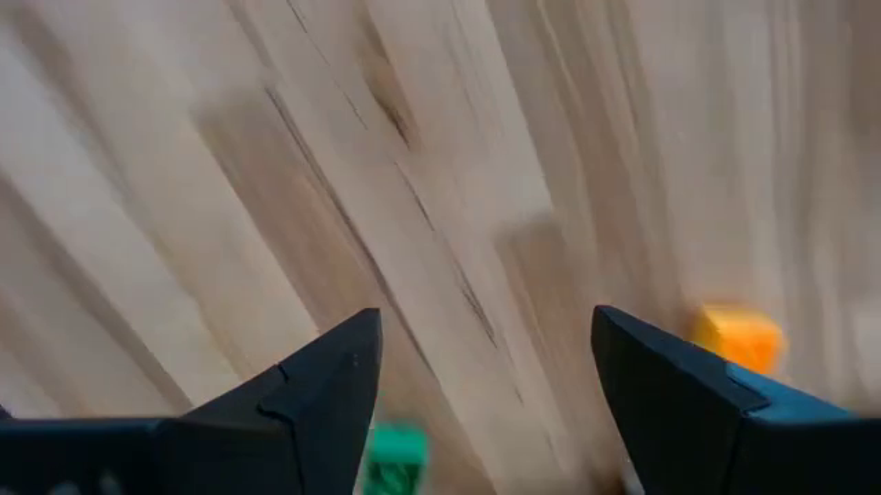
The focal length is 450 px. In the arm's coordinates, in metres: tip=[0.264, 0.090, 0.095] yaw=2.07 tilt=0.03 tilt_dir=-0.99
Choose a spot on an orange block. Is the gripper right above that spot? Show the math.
Orange block: at (738, 334)
Going straight down, the gripper lands at: (477, 207)
Gap right in the picture ≈ 0.136 m
Gap up in the picture ≈ -0.065 m
Picture right, in the arm's axes = (cos(yaw), sin(yaw)) = (cos(2.07), sin(2.07)) = (-0.479, 0.878)
Picture up, in the arm's axes = (-sin(yaw), cos(yaw)) = (-0.878, -0.479)
Move = gap right · picture right + gap up · picture up = 0.136 · (-0.479, 0.878) + (-0.065) · (-0.878, -0.479) = (-0.008, 0.151) m
Goal = tip + move = (0.264, 0.090) + (-0.008, 0.151) = (0.256, 0.241) m
Distance to move = √((-0.008)² + 0.151²) = 0.151 m
Lined up (within 0.02 m)? 0.151 ≥ 0.02, so no
